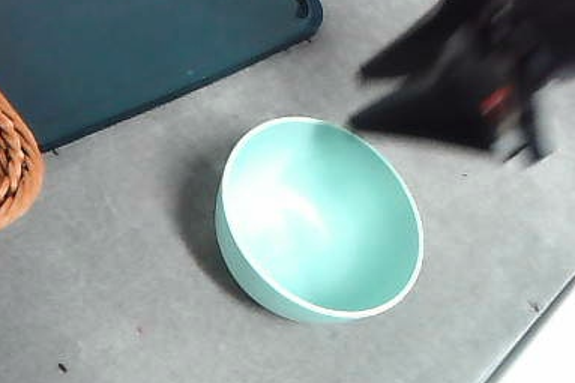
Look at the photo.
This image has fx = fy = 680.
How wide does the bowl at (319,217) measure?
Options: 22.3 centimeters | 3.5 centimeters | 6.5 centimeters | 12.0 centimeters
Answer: 12.0 centimeters
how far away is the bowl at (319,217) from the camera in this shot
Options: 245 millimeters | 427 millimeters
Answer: 427 millimeters
